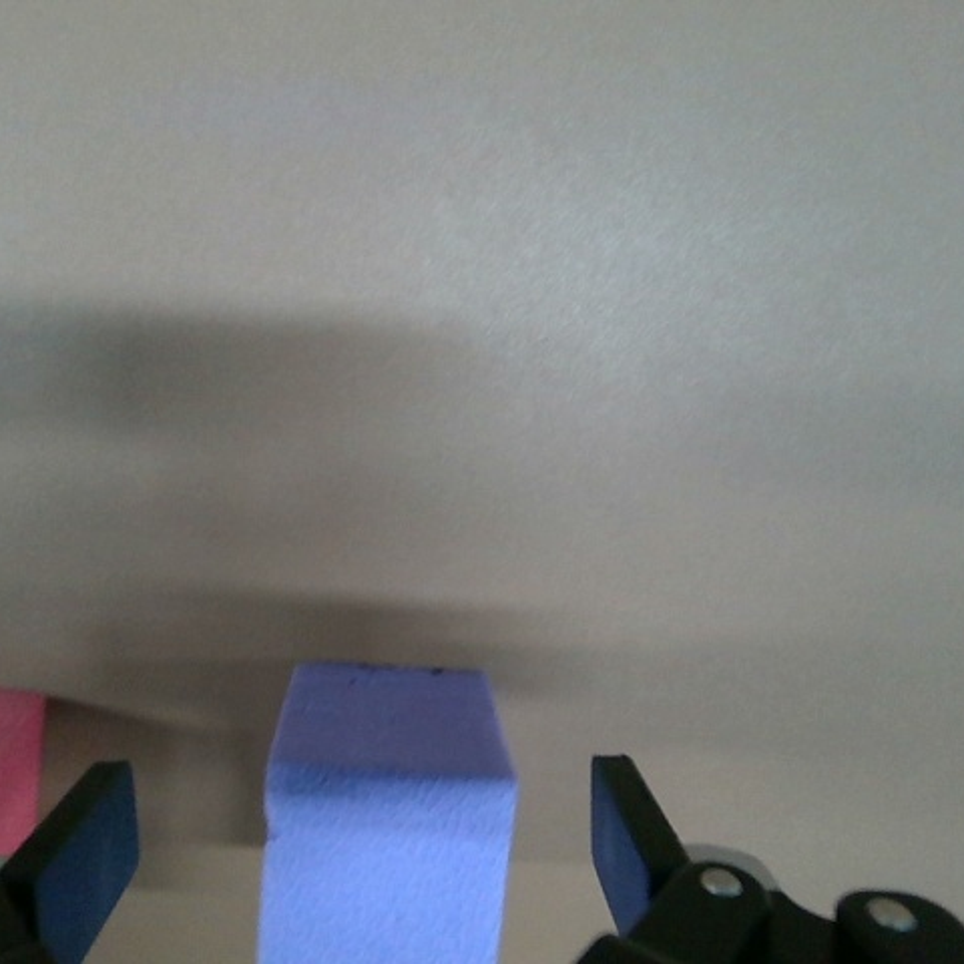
tell me up or down in the wrist image to point at the blue block seen at 392,794
down
